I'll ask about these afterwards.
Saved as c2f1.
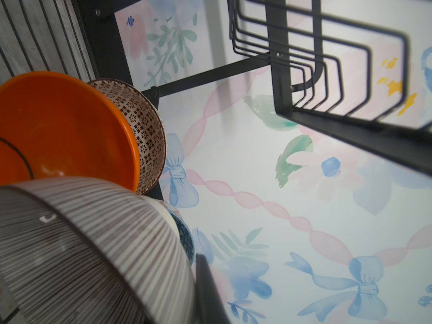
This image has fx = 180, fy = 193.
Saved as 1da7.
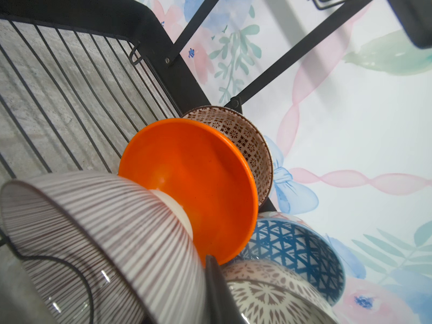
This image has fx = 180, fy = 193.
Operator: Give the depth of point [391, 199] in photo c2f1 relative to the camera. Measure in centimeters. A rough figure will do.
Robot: Somewhere near 34 cm.
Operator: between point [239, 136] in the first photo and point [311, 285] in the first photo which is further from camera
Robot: Point [311, 285] in the first photo is further.
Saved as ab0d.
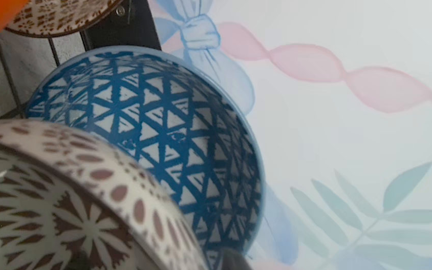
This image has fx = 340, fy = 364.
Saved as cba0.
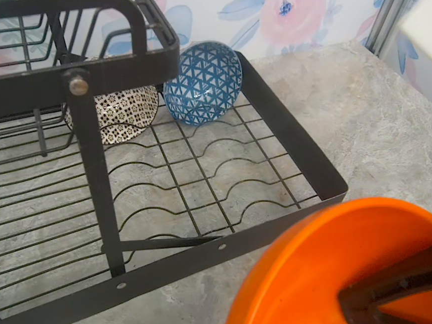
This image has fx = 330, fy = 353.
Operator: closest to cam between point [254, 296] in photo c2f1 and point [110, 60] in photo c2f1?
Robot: Closer: point [110, 60] in photo c2f1
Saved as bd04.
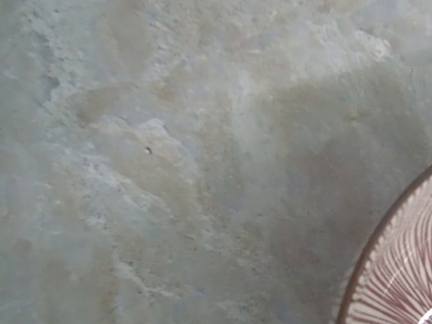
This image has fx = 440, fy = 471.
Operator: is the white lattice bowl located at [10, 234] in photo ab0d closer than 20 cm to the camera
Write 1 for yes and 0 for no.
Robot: 1
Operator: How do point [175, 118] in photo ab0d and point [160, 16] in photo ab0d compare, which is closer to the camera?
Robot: point [175, 118] in photo ab0d
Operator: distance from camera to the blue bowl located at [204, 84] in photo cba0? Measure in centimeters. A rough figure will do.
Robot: 51 cm, roughly.
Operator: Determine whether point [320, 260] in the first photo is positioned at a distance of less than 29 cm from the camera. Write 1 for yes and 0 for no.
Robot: 0
